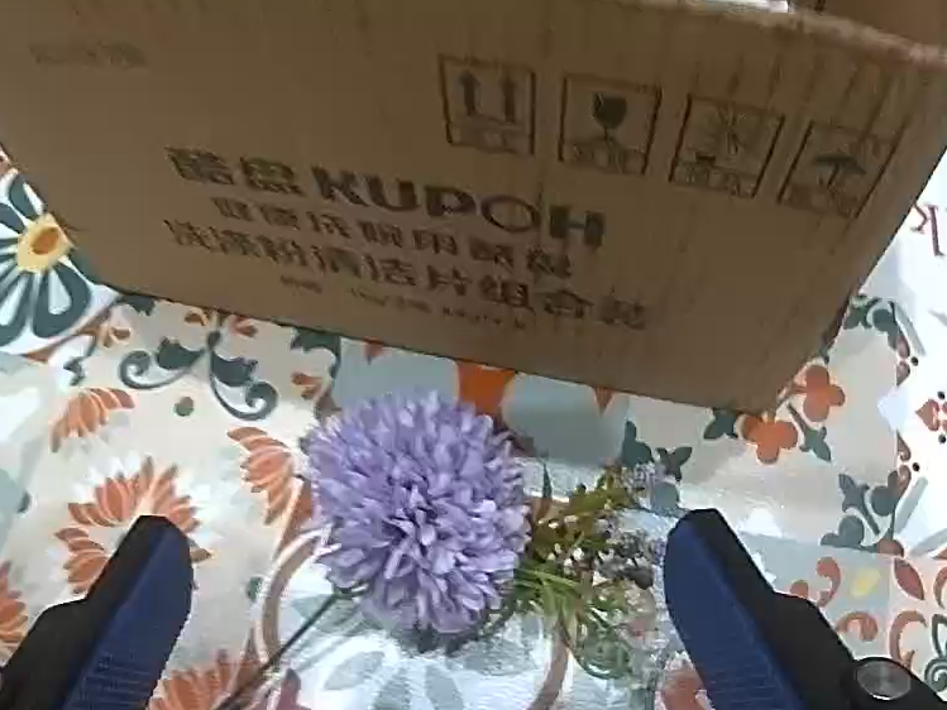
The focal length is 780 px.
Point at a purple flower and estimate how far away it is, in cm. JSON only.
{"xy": [415, 475], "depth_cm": 16.7}
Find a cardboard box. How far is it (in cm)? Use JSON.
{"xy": [317, 14], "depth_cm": 12.6}
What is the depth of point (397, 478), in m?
0.168
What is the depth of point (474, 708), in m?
0.193
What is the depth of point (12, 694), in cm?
7.3
